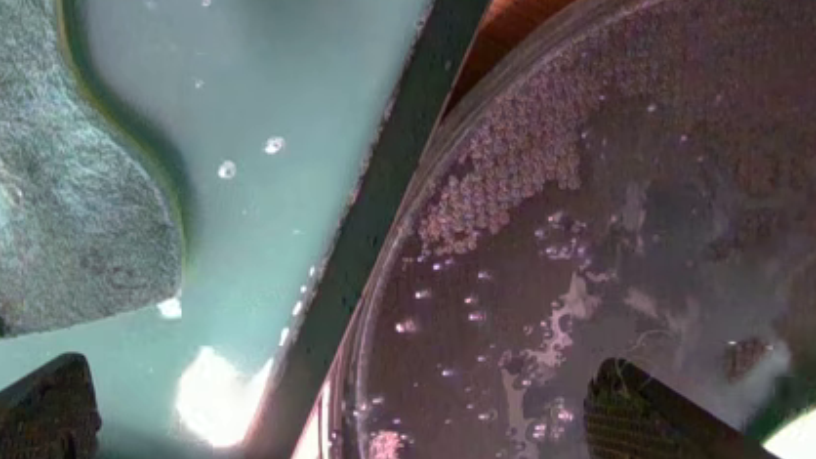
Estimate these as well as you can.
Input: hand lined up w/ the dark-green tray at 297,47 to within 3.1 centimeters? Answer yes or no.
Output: yes
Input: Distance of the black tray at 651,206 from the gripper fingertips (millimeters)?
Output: about 192 millimeters
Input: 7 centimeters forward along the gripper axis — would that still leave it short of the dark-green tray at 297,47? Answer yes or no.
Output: yes
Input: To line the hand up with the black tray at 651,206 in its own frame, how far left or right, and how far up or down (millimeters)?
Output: 120 millimeters to the right; 48 millimeters down
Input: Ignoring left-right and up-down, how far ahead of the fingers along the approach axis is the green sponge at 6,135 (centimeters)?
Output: about 10.4 centimeters
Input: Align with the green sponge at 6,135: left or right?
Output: left
